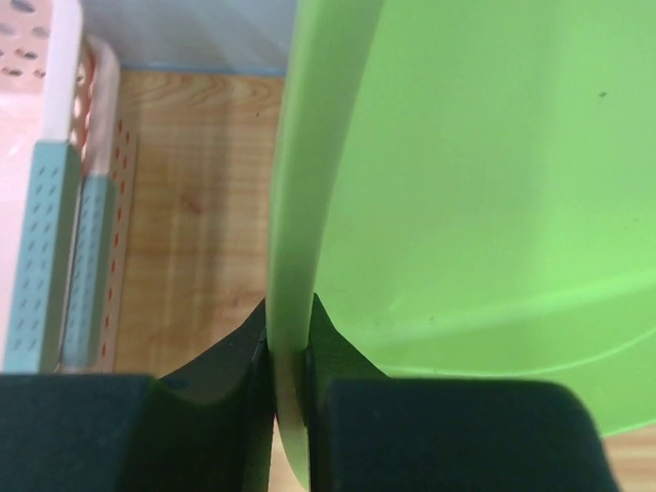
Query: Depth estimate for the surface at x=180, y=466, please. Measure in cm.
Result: 4.2 cm.
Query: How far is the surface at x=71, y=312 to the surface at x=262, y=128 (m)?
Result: 0.161 m.
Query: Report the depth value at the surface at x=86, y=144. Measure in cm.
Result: 17.9 cm.
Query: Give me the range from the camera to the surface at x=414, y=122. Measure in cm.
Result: 15.6 cm.
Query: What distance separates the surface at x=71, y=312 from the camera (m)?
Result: 0.169 m.
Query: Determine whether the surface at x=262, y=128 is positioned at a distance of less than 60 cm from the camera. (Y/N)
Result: Y.
